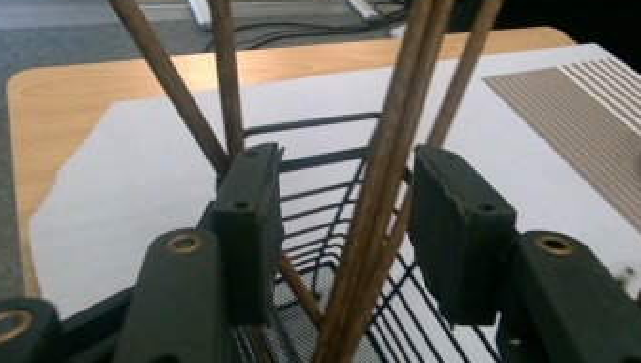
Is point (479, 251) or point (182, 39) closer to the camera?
point (479, 251)

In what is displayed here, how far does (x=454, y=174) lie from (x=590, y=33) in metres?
1.621

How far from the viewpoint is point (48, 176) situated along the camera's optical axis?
308mm

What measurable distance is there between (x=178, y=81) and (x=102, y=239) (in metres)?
0.176

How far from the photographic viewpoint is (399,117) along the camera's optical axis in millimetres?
168

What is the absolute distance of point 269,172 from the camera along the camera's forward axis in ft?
0.313

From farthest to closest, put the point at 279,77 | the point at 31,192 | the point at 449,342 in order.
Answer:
the point at 279,77 > the point at 31,192 > the point at 449,342

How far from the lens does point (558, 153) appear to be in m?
0.436

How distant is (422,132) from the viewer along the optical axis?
41.0 cm

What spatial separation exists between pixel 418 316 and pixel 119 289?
7.54 inches

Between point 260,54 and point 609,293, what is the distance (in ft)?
1.499

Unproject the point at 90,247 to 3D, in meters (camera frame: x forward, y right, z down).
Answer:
(0.259, -0.145, 0.042)

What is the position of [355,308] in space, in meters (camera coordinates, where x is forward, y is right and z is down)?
(0.168, 0.014, 0.052)

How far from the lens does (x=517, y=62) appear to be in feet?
1.821

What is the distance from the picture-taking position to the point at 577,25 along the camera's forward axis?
141.3 centimetres

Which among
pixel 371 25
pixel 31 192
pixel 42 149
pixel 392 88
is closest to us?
pixel 392 88

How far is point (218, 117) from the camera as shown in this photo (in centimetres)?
36.3

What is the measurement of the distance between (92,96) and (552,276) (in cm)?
40.0

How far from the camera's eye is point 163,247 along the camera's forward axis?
72 mm

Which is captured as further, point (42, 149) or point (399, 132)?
point (42, 149)

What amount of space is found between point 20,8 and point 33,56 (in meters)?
0.286

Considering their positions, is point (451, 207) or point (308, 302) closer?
point (451, 207)

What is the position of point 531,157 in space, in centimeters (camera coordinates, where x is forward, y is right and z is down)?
(42.1, 21.5, -2.4)
